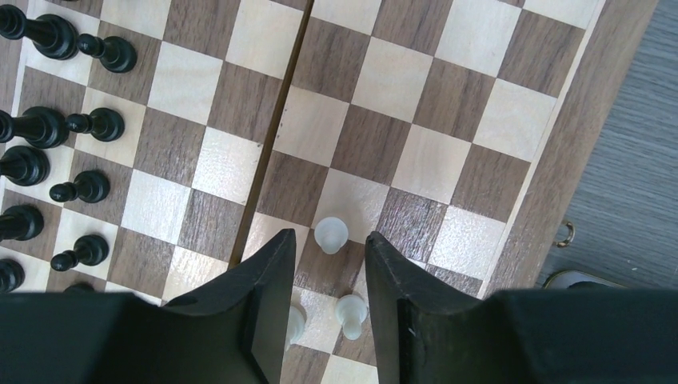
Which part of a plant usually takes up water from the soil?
The roots

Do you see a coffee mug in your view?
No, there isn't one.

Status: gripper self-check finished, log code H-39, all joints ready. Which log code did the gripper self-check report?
H-39

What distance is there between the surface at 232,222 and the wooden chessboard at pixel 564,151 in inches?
Approximately 6.3 inches

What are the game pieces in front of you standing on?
A wooden chessboard

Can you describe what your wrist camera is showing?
I'm looking down at a wooden chessboard with light and dark squares and a seam between its two halves. Black chess pieces are lined up on the left, and a few whitish pieces stand near my two dark gripper fingers at the bottom. A grey, wood-grained surface shows past the edge of the board on the right.

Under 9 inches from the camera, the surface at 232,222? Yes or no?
Yes

